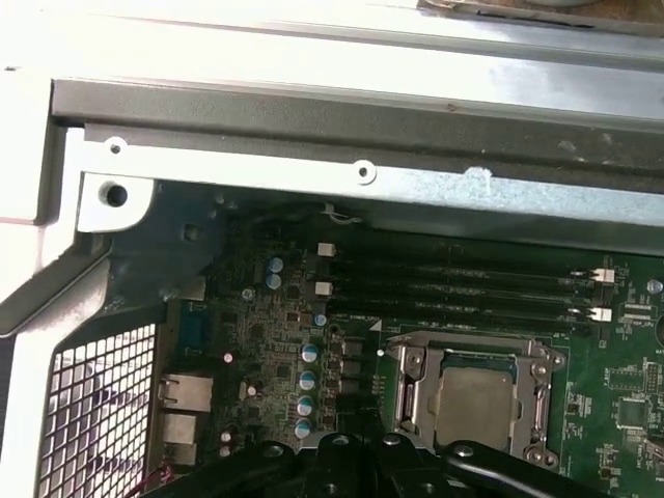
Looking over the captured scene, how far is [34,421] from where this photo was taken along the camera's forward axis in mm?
95

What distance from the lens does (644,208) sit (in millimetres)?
82

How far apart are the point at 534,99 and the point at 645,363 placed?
0.170 metres

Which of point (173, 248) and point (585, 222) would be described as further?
point (173, 248)

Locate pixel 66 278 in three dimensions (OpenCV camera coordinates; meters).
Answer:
(-0.060, 0.006, 0.094)

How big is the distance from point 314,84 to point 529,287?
0.176m

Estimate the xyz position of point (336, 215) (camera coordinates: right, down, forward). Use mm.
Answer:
(4, -19, 204)

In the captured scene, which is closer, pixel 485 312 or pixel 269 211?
pixel 269 211

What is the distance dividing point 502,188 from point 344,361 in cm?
16.0

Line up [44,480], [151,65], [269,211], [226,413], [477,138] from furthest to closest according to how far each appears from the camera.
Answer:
[151,65], [226,413], [269,211], [44,480], [477,138]

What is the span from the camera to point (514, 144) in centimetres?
8.1

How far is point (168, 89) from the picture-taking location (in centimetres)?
8.1

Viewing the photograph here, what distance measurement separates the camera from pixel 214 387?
0.204 m

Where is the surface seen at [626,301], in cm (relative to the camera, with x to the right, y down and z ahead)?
(16.8, 2.7, 23.0)

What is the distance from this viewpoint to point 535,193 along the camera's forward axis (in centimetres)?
8.2

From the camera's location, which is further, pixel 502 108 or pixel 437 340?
pixel 502 108

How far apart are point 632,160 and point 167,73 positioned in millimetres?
256

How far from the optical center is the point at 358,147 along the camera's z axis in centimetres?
8.2

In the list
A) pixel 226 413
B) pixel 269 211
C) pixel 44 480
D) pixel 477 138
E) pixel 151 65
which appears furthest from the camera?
pixel 151 65

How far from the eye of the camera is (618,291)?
23.1cm

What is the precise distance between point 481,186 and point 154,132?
0.218 feet

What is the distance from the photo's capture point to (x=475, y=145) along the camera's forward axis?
0.081m
